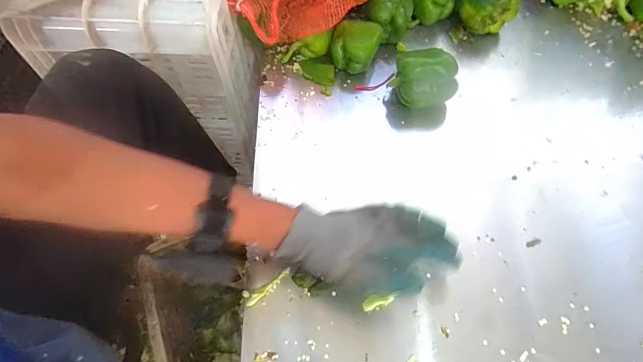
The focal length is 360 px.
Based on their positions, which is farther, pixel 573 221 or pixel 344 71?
pixel 344 71

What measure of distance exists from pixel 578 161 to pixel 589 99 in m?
0.129

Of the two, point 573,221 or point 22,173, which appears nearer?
point 22,173

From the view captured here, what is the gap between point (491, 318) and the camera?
0.407 m

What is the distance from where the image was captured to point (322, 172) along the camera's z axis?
19.89 inches

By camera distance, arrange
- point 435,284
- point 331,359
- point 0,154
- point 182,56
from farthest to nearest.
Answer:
point 182,56 → point 435,284 → point 331,359 → point 0,154

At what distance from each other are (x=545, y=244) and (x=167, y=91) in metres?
0.565

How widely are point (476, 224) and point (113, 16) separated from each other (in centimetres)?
55.2

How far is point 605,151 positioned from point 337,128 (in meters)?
0.389

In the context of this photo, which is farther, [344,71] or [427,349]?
[344,71]

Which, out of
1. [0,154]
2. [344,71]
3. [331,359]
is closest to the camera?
[0,154]

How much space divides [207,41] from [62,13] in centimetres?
19.9

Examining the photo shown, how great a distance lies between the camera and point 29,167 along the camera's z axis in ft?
0.940

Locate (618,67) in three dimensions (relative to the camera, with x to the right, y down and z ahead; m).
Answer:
(0.503, -0.192, 0.616)

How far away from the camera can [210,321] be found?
0.660 m

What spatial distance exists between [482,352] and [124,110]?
58.6 centimetres

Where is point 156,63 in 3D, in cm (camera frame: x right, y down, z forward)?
(-24.4, -17.4, 53.8)

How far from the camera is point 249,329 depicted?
398 millimetres

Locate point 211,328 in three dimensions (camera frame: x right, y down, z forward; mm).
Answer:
(-196, 262, 647)

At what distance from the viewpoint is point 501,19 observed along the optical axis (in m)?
0.622

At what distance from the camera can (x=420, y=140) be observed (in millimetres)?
547

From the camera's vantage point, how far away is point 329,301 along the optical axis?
41.6 centimetres

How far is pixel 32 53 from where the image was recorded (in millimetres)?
522
